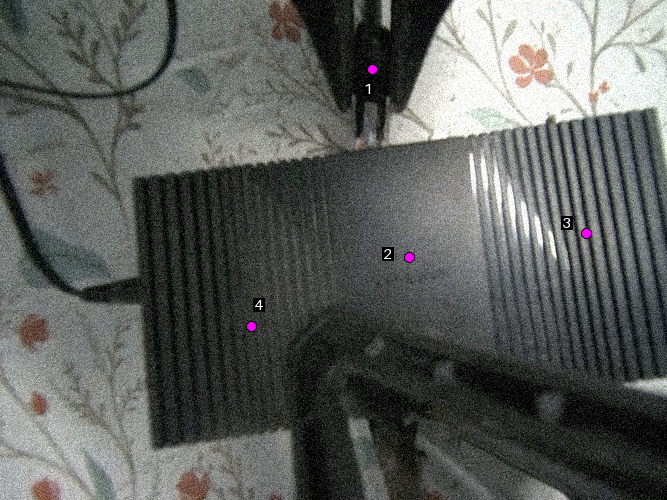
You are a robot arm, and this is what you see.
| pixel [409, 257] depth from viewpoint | 73 mm |
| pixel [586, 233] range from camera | 68 mm |
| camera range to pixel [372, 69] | 80 mm |
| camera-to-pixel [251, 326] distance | 77 mm |
